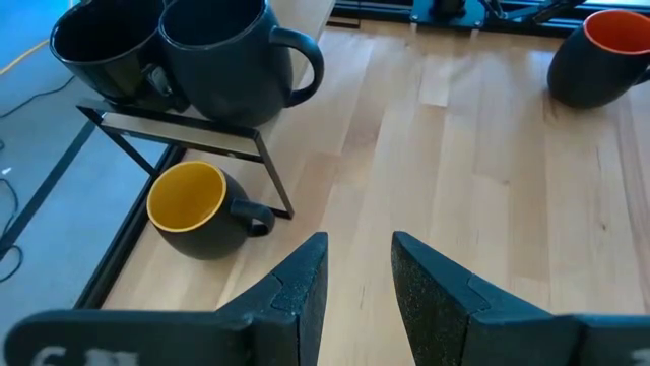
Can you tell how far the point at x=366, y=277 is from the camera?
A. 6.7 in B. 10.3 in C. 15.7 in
C.
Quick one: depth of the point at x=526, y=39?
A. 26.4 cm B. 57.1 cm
B.
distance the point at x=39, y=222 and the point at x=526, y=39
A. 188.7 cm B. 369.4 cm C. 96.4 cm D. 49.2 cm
A.
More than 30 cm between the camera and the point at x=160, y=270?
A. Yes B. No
A.
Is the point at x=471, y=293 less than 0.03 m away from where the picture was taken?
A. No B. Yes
A.
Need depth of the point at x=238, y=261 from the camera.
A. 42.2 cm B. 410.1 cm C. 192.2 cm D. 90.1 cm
A.
